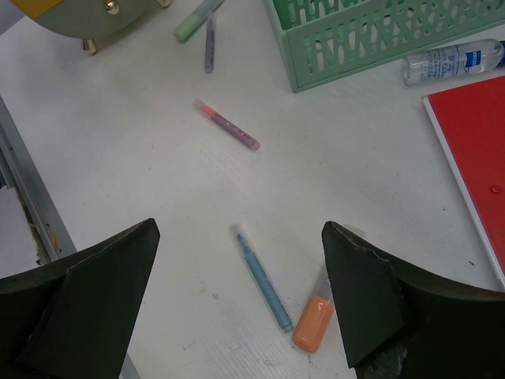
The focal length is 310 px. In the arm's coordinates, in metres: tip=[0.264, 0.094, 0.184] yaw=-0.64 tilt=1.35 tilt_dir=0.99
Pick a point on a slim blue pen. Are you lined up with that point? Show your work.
Slim blue pen: pixel (263, 281)
Spot straight below the gripper: (289, 287)
Offset right in the image ≈ -0.024 m
Offset up in the image ≈ 0.006 m
Image right, in the arm's axes = (cos(yaw), sin(yaw)) = (cos(-0.64), sin(-0.64)) = (0.802, -0.597)
Image up, in the arm's axes = (-sin(yaw), cos(yaw)) = (0.597, 0.802)
Move = offset right · image right + offset up · image up = -0.024 · (0.802, -0.597) + 0.006 · (0.597, 0.802) = (-0.016, 0.019) m
Target = tip + move = (0.264, 0.094) + (-0.016, 0.019) = (0.248, 0.113) m
Distance to move = √((-0.016)² + 0.019²) = 0.025 m
Lined up (within 0.02 m)? 0.025 ≥ 0.02, so no
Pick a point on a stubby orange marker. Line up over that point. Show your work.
Stubby orange marker: pixel (312, 322)
Spot straight below the gripper: (289, 287)
Offset right in the image ≈ 0.021 m
Offset up in the image ≈ -0.033 m
Image right, in the arm's axes = (cos(yaw), sin(yaw)) = (cos(-0.64), sin(-0.64)) = (0.802, -0.597)
Image up, in the arm's axes = (-sin(yaw), cos(yaw)) = (0.597, 0.802)
Move = offset right · image right + offset up · image up = 0.021 · (0.802, -0.597) + (-0.033) · (0.597, 0.802) = (-0.003, -0.039) m
Target = tip + move = (0.264, 0.094) + (-0.003, -0.039) = (0.261, 0.055) m
Distance to move = √((-0.003)² + (-0.039)²) = 0.039 m
Lined up already (within 0.02 m)? 0.039 ≥ 0.02, so no
